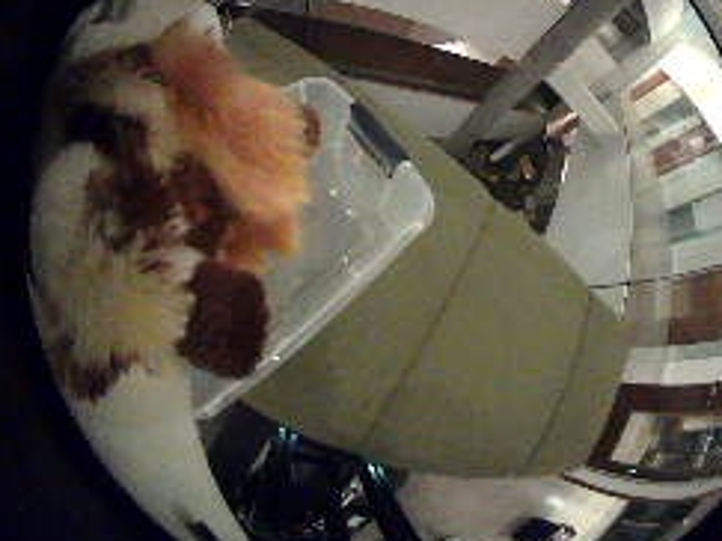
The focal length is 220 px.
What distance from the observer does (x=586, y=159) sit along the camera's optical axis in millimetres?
2540

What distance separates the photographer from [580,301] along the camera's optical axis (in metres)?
0.549

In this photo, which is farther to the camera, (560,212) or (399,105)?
(399,105)

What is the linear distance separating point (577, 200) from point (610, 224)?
106.7 centimetres

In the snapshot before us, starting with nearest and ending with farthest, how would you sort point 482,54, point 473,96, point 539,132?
point 482,54
point 473,96
point 539,132

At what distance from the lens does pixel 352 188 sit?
44.9 cm

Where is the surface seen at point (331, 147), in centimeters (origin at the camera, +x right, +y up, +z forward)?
(-7.0, 23.8, 40.6)

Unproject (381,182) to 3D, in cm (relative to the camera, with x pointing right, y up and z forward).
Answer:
(3.1, 14.5, 35.4)

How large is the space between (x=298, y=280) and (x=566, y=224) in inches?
161.52

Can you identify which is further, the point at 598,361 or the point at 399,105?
the point at 399,105

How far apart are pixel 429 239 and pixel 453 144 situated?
19.157ft

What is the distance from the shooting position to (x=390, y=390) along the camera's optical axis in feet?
1.510

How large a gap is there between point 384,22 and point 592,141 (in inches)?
204.57

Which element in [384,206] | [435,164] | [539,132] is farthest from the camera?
[539,132]

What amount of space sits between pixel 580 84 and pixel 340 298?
17.989 feet

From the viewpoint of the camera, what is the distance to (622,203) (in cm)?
155.9

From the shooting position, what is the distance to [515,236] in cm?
53.2

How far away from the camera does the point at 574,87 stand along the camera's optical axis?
6.288ft

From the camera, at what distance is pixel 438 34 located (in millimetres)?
2600

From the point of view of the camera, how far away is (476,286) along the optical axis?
499mm

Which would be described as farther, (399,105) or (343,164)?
(399,105)

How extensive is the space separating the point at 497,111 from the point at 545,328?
17.099 ft

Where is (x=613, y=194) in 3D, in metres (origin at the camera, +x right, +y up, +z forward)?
(3.677, 0.919, 1.746)
